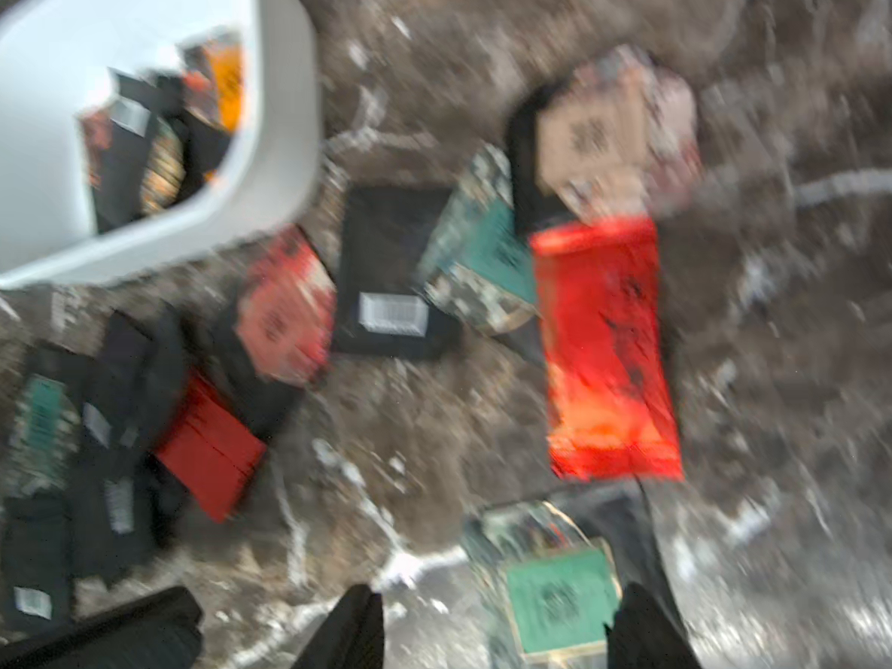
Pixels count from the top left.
What's the fingertip-to-target distance if the target is the green tea bag at pixel <557, 603> in cm?
=> 14.6
